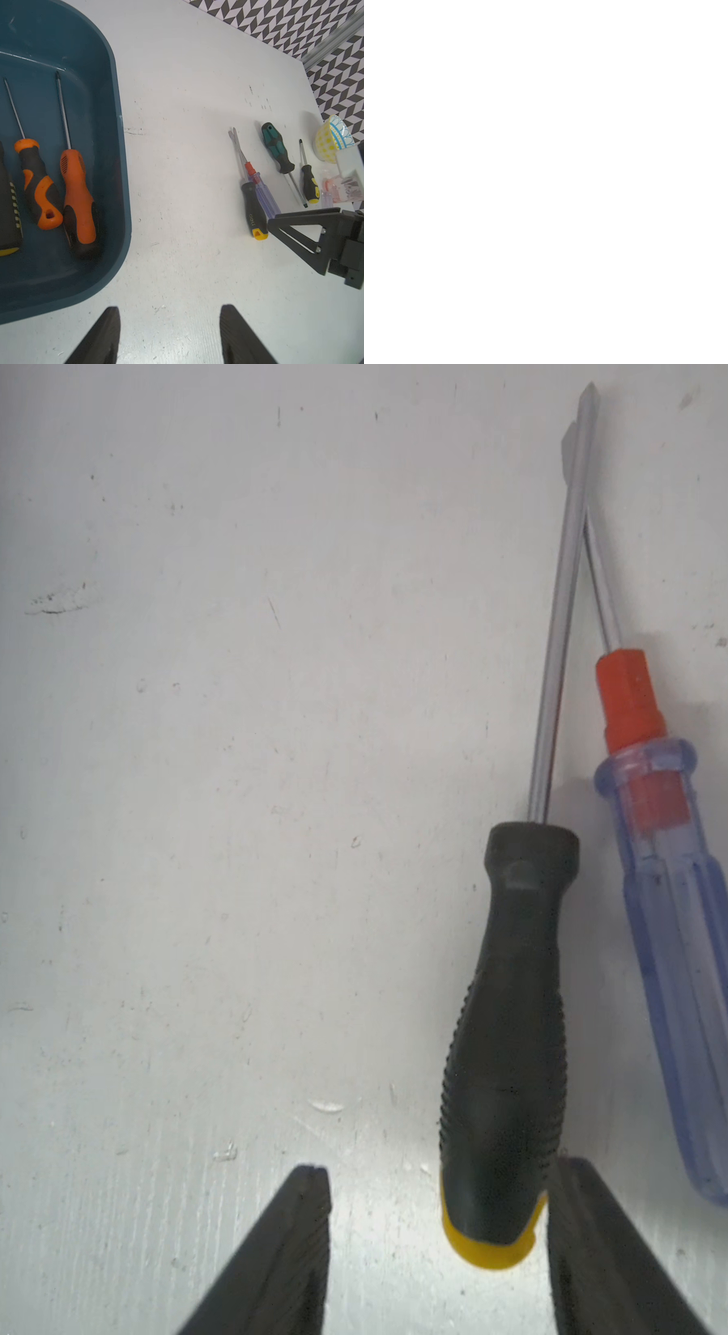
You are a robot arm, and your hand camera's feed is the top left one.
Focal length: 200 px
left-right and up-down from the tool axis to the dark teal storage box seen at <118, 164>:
Left by 35 mm, then up by 27 mm
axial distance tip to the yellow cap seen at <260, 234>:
195 mm
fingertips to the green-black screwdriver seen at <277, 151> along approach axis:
329 mm
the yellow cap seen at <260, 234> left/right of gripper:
Right
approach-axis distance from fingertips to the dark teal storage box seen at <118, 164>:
112 mm
